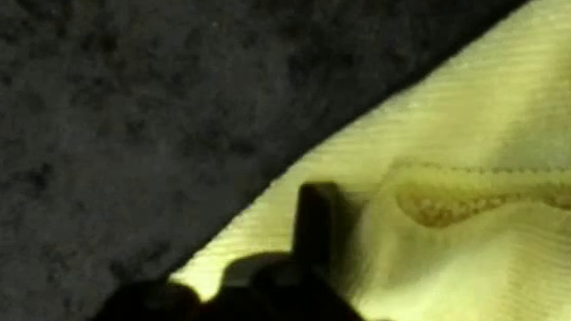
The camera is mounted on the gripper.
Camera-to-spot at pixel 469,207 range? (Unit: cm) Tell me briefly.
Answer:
15.6 centimetres.
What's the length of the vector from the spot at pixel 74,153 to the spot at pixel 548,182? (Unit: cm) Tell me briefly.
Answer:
It's about 10.8 centimetres.
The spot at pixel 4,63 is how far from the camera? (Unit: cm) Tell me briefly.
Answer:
About 18.1 centimetres from the camera.
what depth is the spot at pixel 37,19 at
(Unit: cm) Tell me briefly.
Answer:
Somewhere near 17.6 centimetres.
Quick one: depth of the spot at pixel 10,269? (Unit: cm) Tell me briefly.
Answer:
About 20.6 centimetres from the camera.
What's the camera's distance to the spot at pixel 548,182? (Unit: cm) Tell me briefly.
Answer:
Approximately 15.4 centimetres.
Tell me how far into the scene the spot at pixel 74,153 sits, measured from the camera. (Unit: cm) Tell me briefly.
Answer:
Roughly 18.9 centimetres from the viewpoint.
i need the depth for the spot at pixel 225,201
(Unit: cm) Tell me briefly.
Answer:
The camera is 19.0 centimetres from the spot at pixel 225,201.
